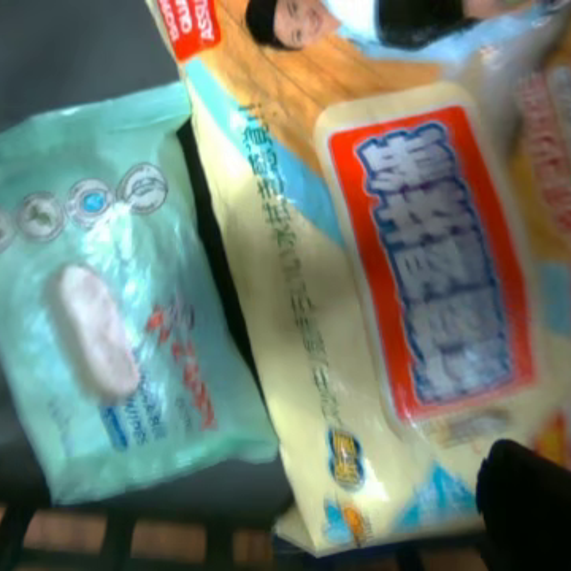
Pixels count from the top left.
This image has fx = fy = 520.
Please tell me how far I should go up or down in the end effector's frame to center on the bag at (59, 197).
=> 31 mm up
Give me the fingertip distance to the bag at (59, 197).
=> approximately 89 mm
